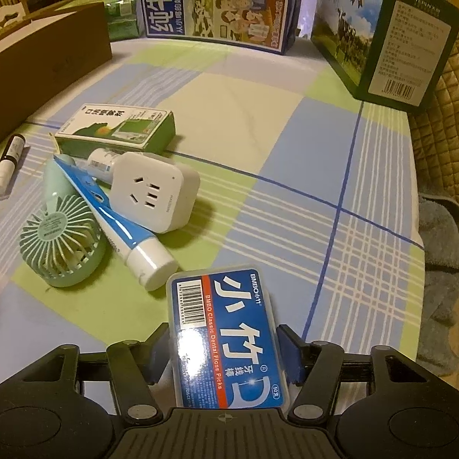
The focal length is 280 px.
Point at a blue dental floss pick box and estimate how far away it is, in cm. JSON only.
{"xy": [225, 337], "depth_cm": 12.3}
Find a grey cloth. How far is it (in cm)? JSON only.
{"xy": [445, 242], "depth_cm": 43.2}
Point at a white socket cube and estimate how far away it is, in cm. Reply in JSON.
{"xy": [154, 191], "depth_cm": 18.1}
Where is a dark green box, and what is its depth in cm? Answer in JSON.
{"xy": [404, 52], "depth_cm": 23.4}
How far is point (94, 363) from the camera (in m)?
0.083
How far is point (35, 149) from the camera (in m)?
0.261
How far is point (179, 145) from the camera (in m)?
0.257
